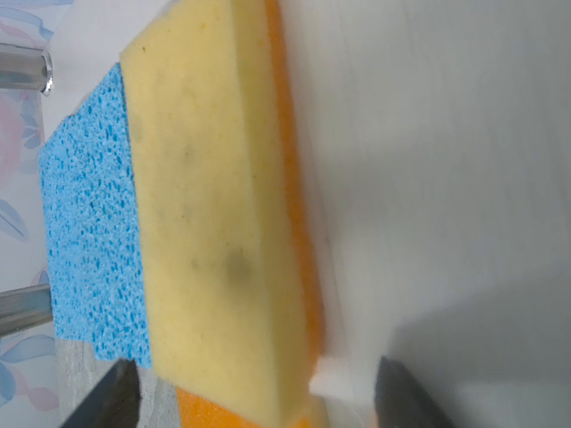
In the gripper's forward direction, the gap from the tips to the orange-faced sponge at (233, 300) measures 2.0 cm.
